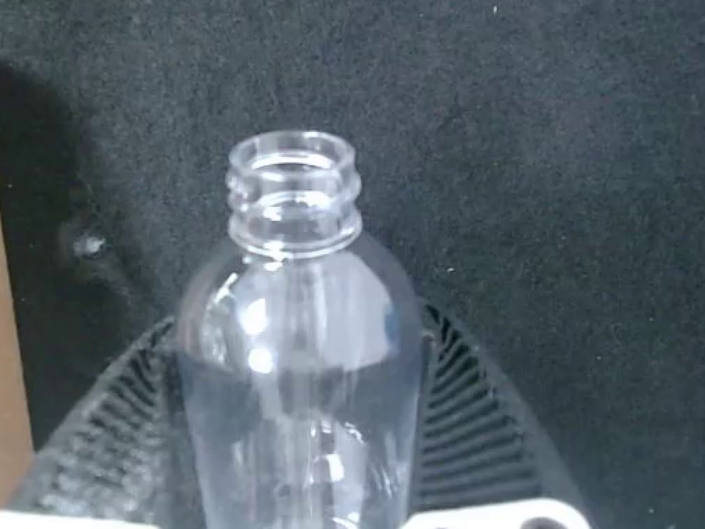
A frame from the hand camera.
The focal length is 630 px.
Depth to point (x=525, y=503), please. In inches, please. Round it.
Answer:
The range from the camera to point (x=525, y=503) is 3 in.
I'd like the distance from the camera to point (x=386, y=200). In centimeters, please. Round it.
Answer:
Point (x=386, y=200) lies at roughly 18 cm from the camera.
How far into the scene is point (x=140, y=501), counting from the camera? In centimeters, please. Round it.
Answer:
In camera coordinates, point (x=140, y=501) has a depth of 9 cm.
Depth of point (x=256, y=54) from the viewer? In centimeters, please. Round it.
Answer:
From the lens, point (x=256, y=54) is about 19 cm away.
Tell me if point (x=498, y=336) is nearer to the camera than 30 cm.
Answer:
Yes
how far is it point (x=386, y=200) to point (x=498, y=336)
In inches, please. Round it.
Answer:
Going straight from point (x=386, y=200) to point (x=498, y=336) covers 2 in.
